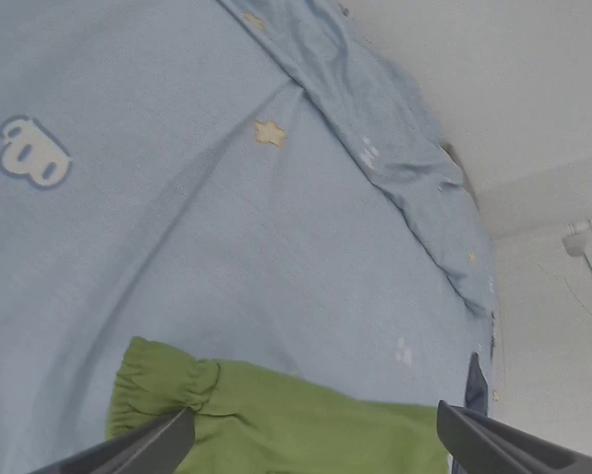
**Question:** How much distance separates the camera from the point at (85, 229) (cm)?
**Answer:** 12.3 centimeters

**Question:** Guess how far the point at (223, 151) is from the lens. Give it in cm.
**Answer:** 20.9 centimeters

**Question:** Checking: how far is the point at (400, 388) from my camera right now (cm)?
**Answer:** 28.0 centimeters

**Question:** Which sits in front relative to the camera, the point at (496, 381) or the point at (378, 390)?
**Answer:** the point at (378, 390)

**Question:** At what distance from the camera does the point at (401, 383) appear (cm)?
**Answer:** 28.6 centimeters

**Question:** Tell me the distance from the viewpoint to the point at (370, 50). Give it in cm.
**Answer:** 45.8 centimeters

**Question:** What's the straight distance from the point at (378, 390) over to the point at (370, 50) (cm)?
**Answer:** 57.6 centimeters

